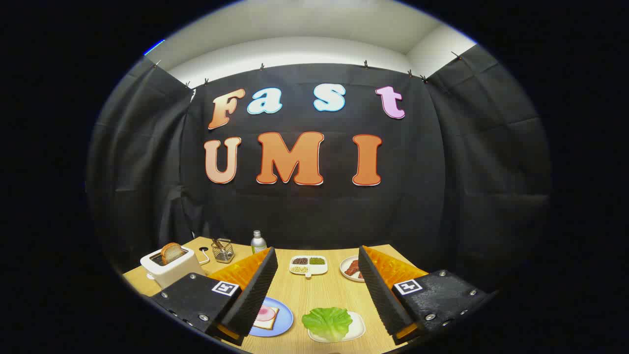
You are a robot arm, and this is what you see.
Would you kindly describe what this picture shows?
A fisheye view shows gripper fingers reaching over a table with a toaster, a bottle and several plates of food, with large letters spelling "Fast UMI" on a dark curtain behind.
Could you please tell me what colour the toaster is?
White
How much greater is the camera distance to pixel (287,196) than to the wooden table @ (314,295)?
approx. 0.451 m
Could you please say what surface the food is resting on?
The plates of food are on a light wooden table.
